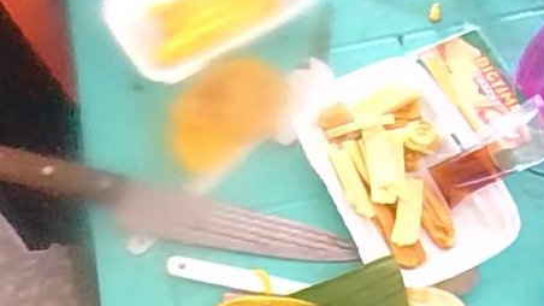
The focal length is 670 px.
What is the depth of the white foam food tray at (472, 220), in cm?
54.3
